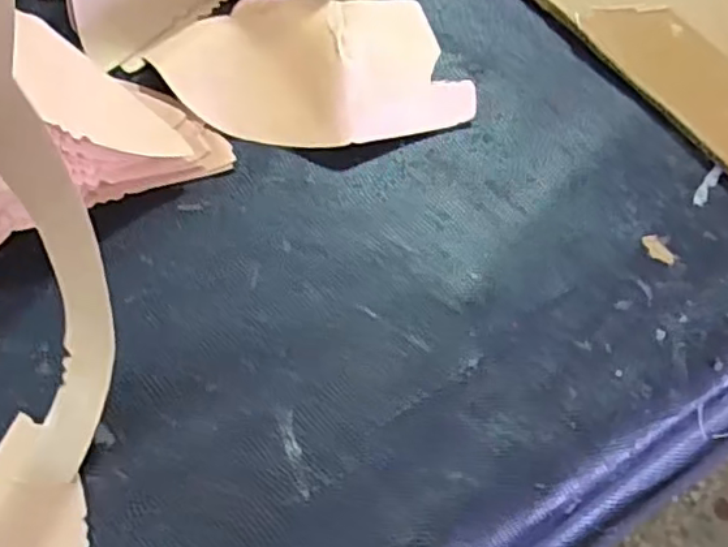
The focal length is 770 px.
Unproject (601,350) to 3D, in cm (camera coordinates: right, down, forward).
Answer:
(9.6, 3.2, 31.4)

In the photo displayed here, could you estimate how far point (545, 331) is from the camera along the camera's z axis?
0.316 metres

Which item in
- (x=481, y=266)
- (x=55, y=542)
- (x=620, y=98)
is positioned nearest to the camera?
(x=55, y=542)

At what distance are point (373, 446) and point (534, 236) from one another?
0.119 metres

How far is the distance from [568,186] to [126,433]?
8.53 inches

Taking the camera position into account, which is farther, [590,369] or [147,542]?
[590,369]

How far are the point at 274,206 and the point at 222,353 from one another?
0.236 ft

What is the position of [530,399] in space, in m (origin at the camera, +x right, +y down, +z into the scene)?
(0.065, 0.049, 0.301)

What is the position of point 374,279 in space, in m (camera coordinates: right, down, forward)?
(0.004, 0.003, 0.322)

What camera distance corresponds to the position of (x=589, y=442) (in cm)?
29.5

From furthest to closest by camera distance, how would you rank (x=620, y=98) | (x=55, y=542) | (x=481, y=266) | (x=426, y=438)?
(x=620, y=98)
(x=481, y=266)
(x=426, y=438)
(x=55, y=542)

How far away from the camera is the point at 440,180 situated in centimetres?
35.0

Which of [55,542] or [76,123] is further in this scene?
[76,123]

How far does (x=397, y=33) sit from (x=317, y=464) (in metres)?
0.193

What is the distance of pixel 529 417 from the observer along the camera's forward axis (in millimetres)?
296

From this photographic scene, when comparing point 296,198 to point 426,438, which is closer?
point 426,438

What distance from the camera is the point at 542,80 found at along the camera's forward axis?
37.9 centimetres

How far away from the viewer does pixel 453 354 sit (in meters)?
0.307

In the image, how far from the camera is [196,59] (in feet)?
1.146

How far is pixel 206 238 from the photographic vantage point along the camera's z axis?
0.327 metres

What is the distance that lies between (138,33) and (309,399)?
201 millimetres

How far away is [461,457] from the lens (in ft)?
0.939

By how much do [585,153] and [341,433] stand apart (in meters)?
0.175
